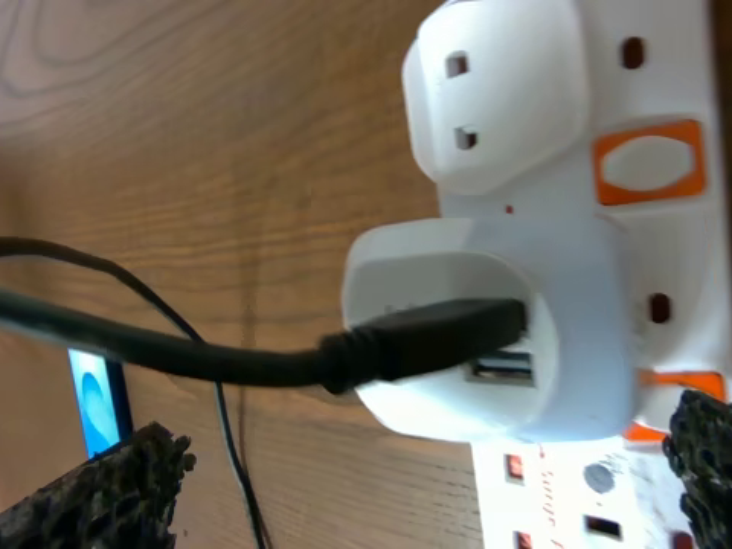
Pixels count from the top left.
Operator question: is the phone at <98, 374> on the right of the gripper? nope
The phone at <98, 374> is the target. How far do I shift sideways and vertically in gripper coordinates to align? It's 0.216 meters left and 0.137 meters down.
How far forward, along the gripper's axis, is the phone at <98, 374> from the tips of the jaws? 0.210 meters along the approach axis.
